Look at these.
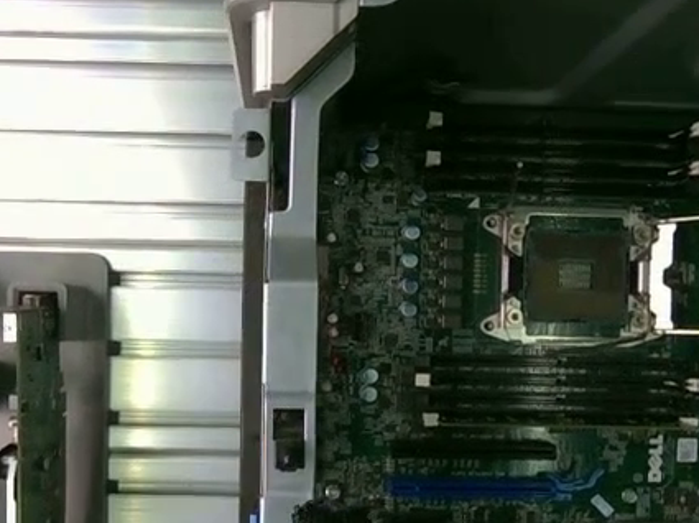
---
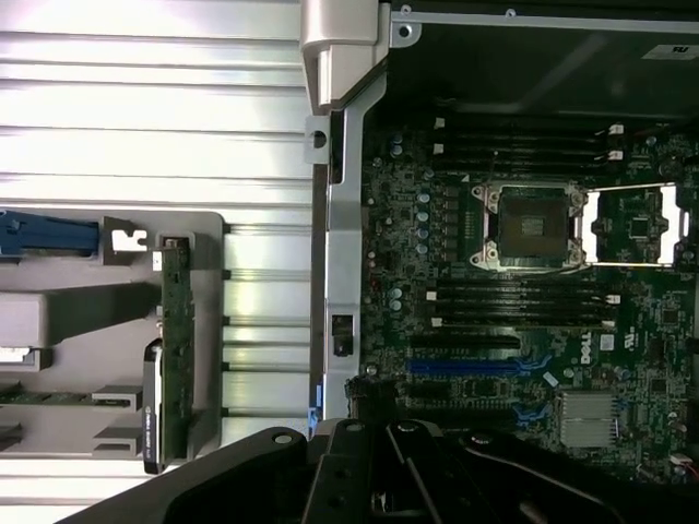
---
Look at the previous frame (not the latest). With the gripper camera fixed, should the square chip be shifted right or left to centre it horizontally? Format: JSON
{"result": "left"}
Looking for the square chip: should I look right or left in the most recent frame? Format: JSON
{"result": "right"}
